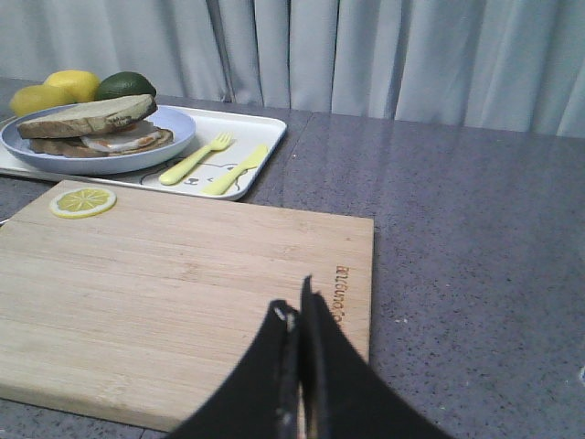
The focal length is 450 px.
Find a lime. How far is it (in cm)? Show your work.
Pixel: (124, 82)
Endpoints: (99, 86), (151, 83)
Apparent span = √((151 − 99)² + (86 − 83)²) = 52 px
Real span ≈ 7.5 cm
Distance = focal length × real span ÷ apparent span = 450 × 7.5 ÷ 52 = 64.9 cm
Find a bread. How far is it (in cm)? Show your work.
Pixel: (106, 116)
Endpoints: (18, 130), (156, 107)
Apparent span = √((156 − 18)² + (130 − 107)²) = 140 px
Real span ≈ 16.1 cm
Distance = focal length × real span ÷ apparent span = 450 × 16.1 ÷ 140 = 51.8 cm
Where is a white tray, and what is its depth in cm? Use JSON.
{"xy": [250, 130], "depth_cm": 68.2}
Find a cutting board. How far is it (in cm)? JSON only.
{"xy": [134, 304], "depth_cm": 32.6}
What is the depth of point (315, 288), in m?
0.35
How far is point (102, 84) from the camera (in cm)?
68.1
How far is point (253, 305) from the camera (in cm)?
32.9
